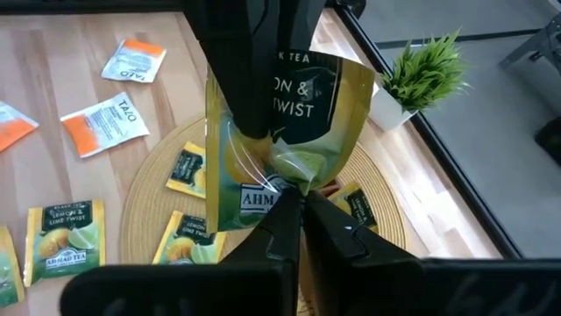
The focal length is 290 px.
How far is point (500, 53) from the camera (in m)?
2.628
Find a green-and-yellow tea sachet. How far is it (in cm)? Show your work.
Location: (65, 247)
Endpoints: (58, 205), (68, 275)
Span in the image = √((68 - 58)² + (275 - 205)²) = 71 px
True span ≈ 7.2 cm
Distance from the camera = focal length × true span / span in the image = 290 × 7.2 / 71 = 29.4 cm
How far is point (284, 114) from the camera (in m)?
0.097
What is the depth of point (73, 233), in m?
0.288
